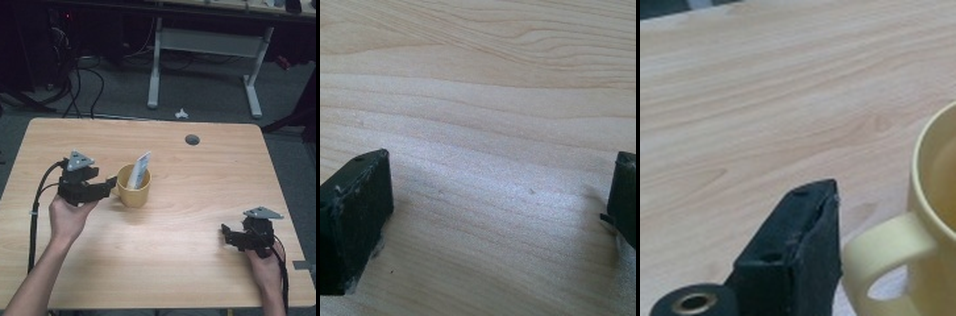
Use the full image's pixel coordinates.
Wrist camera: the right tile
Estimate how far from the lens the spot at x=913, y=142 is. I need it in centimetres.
Estimated at 30.9 cm.
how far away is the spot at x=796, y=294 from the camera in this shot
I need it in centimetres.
Maybe 7.4 cm.
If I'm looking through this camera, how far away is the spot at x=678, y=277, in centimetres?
25.7 cm from the camera.
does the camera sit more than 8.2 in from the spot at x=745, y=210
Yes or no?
yes
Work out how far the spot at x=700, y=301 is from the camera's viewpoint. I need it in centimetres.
Approximately 7.2 cm.
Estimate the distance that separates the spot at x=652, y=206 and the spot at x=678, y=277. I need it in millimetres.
approx 50 mm
